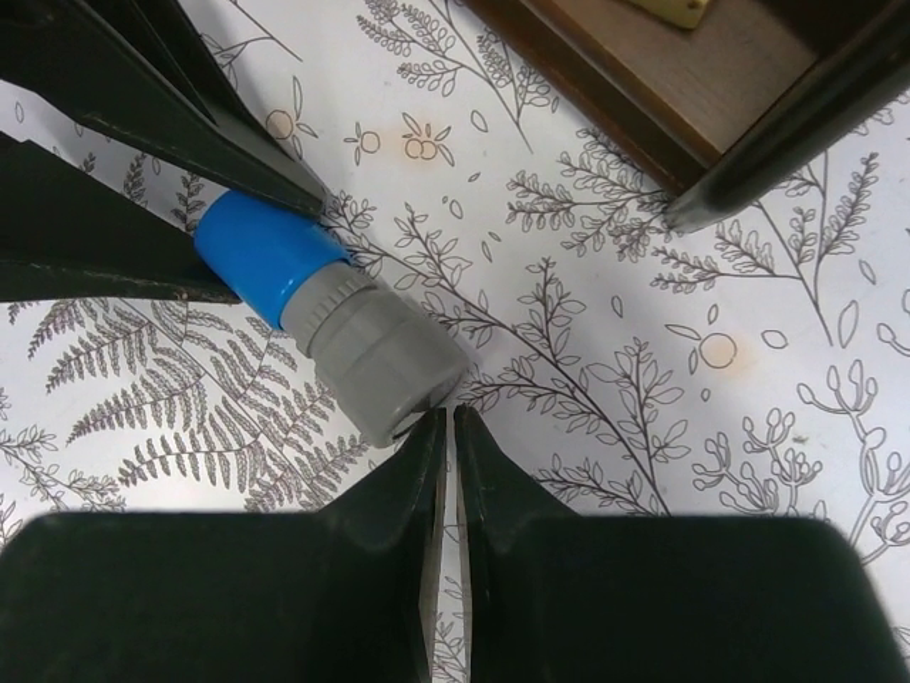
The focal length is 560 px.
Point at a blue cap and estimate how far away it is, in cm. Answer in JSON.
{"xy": [260, 248], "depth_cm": 13.5}
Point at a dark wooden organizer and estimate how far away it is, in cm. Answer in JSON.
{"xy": [684, 98], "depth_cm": 9.8}
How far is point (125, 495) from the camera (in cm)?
17.9
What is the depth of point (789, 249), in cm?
13.8
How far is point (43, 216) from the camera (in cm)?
11.9
